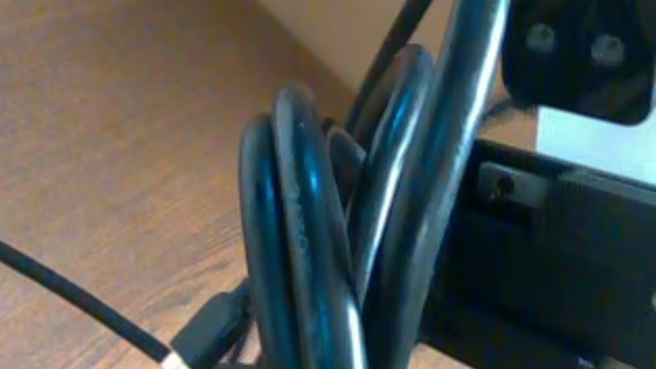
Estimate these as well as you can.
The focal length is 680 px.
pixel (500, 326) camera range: 20.3 cm.
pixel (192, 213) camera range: 57.6 cm.
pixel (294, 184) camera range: 7.7 cm.
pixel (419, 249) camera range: 7.7 cm.
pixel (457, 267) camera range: 20.8 cm.
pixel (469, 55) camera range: 7.9 cm.
